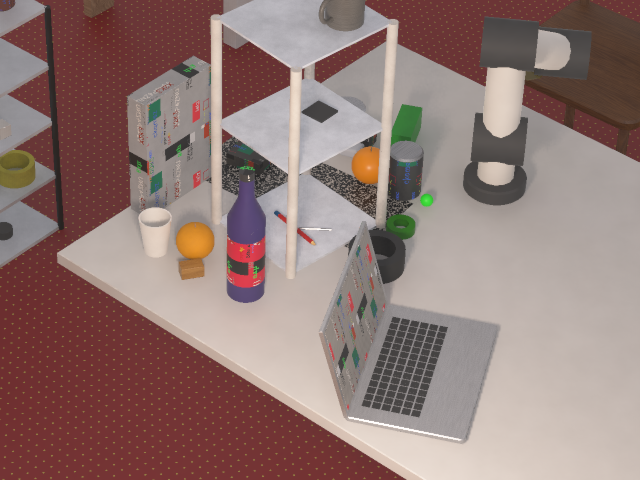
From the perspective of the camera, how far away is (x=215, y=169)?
4198mm

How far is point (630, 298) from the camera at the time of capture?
414.6 centimetres

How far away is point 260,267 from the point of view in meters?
4.06

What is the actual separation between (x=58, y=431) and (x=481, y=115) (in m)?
1.33

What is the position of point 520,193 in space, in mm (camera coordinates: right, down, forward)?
(425, -99, 4374)

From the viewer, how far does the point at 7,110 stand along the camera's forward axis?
529.9 cm

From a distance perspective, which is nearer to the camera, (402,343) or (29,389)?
(402,343)

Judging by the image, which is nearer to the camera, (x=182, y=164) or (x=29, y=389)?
(x=182, y=164)

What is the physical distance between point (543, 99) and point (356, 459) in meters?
1.60

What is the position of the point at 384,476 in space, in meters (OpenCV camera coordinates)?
(0.151, 0.552, 4.816)

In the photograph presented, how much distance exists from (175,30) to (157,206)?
2031 millimetres

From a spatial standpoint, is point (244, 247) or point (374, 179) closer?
point (244, 247)

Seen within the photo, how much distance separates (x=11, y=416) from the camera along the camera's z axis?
4933 mm

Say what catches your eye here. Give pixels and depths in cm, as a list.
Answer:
- block [407, 124]: 449.2 cm
- box [170, 135]: 422.6 cm

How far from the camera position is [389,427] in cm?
382.7

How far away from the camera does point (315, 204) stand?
4343 mm

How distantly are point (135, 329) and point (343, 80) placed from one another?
91.8cm

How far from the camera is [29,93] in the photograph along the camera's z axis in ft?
19.59
